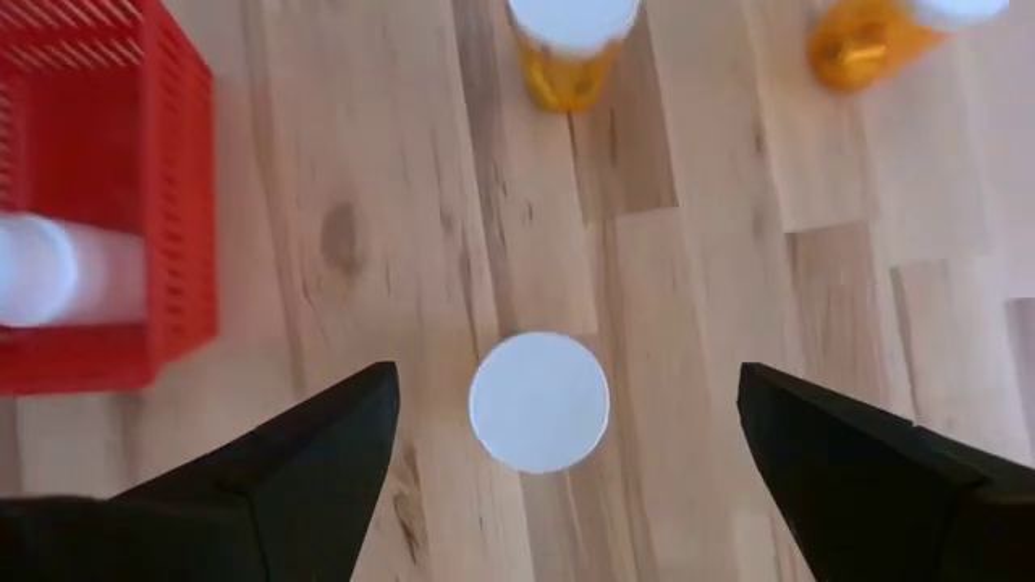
Q1. The round white cap at (540, 398) — how wide is it in reality in centimeters? Format: JSON
A1. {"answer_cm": 4.4}

